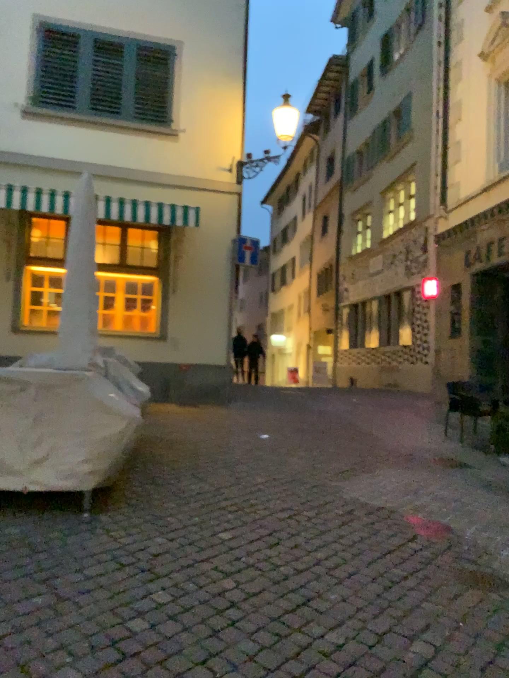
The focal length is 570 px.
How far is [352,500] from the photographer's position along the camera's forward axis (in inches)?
181

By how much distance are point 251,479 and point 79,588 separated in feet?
7.73

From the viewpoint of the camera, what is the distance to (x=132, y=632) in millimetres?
2439

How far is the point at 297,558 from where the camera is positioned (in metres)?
3.34

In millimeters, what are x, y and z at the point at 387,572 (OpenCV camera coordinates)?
(770, 1387, 3279)

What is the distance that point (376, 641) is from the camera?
2545mm

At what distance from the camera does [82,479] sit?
380 centimetres

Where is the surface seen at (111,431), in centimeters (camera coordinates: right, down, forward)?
(-96, 68, 386)

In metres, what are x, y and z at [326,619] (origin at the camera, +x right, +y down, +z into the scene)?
(0.34, 1.36, 2.69)

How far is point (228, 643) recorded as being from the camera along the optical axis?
2.42 metres

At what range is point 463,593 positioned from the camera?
310 cm

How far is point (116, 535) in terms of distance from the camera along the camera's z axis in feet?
11.4

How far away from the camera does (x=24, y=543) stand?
10.6 feet

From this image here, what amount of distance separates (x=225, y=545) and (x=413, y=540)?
51.7 inches
